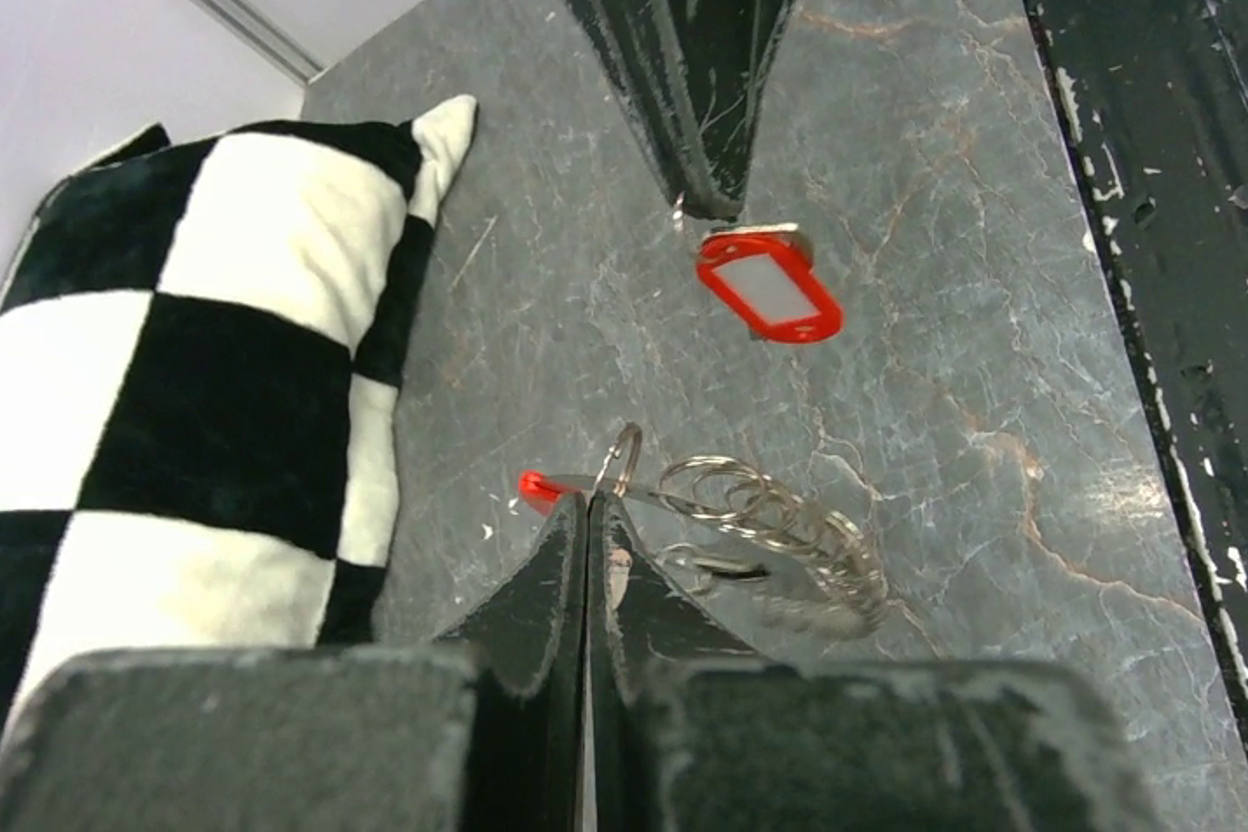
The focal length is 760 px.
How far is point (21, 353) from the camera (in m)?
0.484
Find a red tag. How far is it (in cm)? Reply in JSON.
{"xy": [754, 260], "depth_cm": 16.3}
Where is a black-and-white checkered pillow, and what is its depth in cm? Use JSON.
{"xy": [159, 501], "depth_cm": 43.0}
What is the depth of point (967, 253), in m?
0.364
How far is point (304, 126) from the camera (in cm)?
57.3
